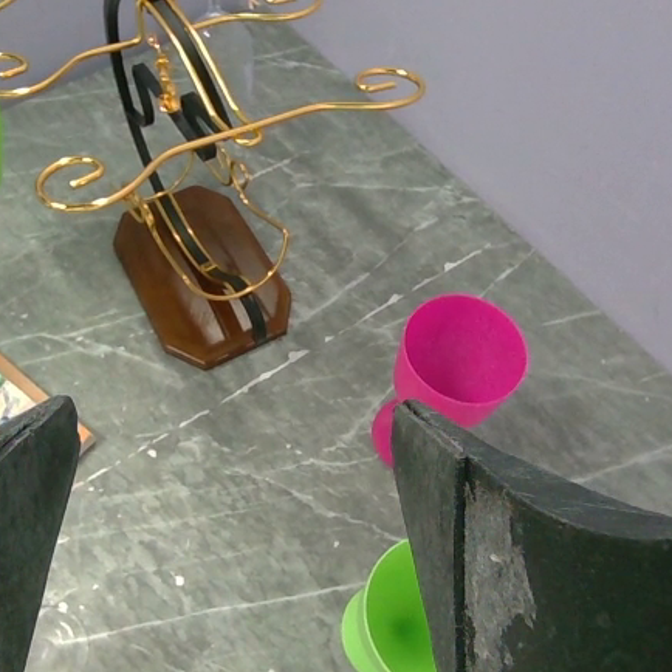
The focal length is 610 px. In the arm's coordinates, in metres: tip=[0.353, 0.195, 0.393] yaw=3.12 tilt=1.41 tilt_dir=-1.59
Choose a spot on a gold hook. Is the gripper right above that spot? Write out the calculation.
Gold hook: at (223, 135)
Spot straight below the gripper: (266, 601)
Offset right in the image ≈ -0.021 m
Offset up in the image ≈ 0.213 m
Image right, in the arm's axes = (cos(yaw), sin(yaw)) = (cos(3.12), sin(3.12)) = (-1.000, 0.022)
Image up, in the arm's axes = (-sin(yaw), cos(yaw)) = (-0.022, -1.000)
Move = offset right * image right + offset up * image up = -0.021 * (-1.000, 0.022) + 0.213 * (-0.022, -1.000) = (0.016, -0.213) m
New position = tip + move = (0.353, 0.195) + (0.016, -0.213) = (0.369, -0.018) m
Distance to move = sqrt(0.016^2 + (-0.213)^2) = 0.214 m
Lined up (within 0.02 m)? 0.214 >= 0.02, so no
